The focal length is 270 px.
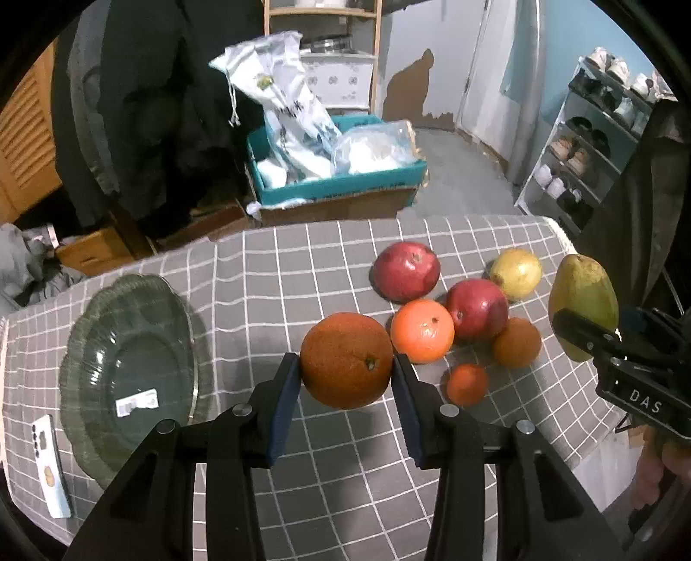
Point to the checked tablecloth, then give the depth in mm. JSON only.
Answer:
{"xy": [302, 276], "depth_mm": 306}

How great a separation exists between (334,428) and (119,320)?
0.963 feet

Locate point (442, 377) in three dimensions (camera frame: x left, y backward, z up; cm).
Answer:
(-10.7, -26.3, -9.3)

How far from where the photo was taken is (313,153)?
0.492m

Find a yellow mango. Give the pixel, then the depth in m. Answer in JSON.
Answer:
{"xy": [516, 274], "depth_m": 0.286}

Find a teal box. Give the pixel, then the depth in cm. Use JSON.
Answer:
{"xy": [337, 184], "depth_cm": 46.3}

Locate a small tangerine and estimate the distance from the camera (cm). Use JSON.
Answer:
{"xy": [467, 384], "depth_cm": 22.3}

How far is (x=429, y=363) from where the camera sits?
24.9cm

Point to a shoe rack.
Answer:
(596, 143)

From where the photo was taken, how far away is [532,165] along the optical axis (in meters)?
1.048

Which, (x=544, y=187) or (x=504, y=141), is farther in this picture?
(x=504, y=141)

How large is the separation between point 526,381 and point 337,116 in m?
0.713

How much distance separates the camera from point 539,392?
25.0cm

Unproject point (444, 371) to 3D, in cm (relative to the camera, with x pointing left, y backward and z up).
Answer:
(-11.0, -26.7, -8.8)

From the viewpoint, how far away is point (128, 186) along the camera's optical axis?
35.9cm

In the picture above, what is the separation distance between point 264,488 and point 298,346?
14.4 cm

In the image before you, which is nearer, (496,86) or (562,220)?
(562,220)

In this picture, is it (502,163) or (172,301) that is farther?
(502,163)

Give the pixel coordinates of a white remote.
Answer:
(50, 466)

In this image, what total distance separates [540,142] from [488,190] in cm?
46.5

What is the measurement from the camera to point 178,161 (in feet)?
1.544

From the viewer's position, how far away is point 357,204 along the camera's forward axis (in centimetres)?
52.4

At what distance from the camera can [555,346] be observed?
0.934 ft
